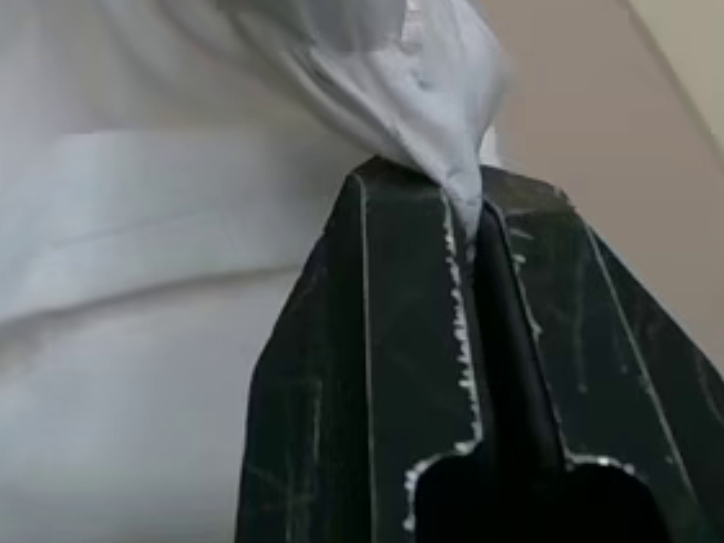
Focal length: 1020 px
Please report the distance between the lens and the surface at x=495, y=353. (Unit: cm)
6.9 centimeters
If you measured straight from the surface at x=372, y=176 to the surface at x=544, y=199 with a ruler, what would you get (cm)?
1.3 centimeters
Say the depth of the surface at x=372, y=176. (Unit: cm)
7.7 centimeters
